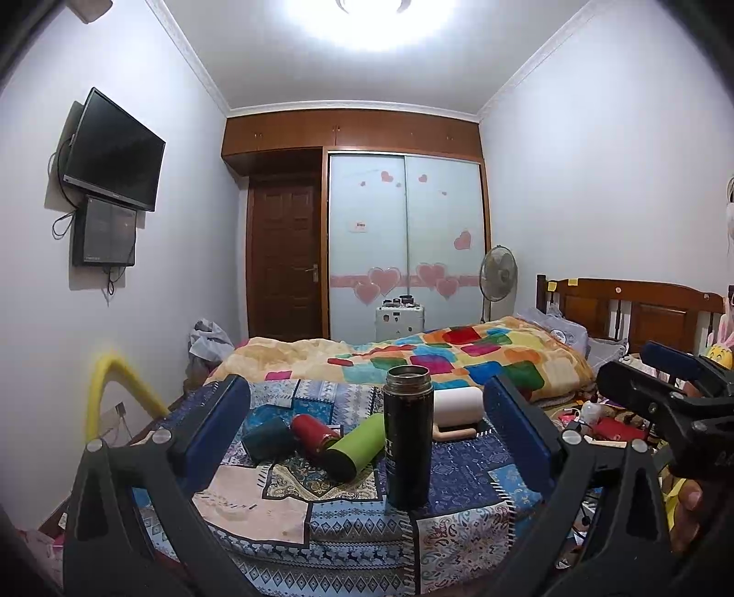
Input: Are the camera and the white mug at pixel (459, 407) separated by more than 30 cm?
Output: yes
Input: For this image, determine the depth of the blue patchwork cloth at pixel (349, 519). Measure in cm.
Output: 28.1 cm
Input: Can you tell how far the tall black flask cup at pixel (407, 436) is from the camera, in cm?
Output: 30.5 cm
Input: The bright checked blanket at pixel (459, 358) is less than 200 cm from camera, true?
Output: yes
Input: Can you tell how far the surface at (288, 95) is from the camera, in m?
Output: 2.036 m
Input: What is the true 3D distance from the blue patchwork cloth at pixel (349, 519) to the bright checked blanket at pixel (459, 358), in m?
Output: 0.921 m
